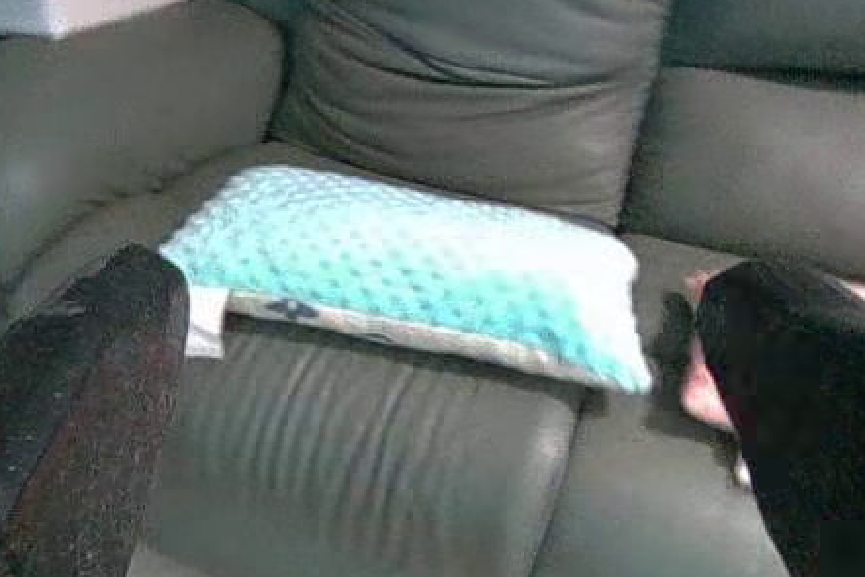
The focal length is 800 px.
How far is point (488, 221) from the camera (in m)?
0.777
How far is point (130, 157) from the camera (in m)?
0.921
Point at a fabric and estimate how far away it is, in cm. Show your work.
Pixel: (402, 266)
Endpoints: (188, 222), (631, 312)
Span in the image = sqrt((631 - 188)**2 + (312 - 222)**2) = 452 px
Real span ~ 41.9 cm
Distance = focal length * real span / span in the image = 800 * 41.9 / 452 = 74.2 cm
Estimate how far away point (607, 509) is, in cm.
64.6
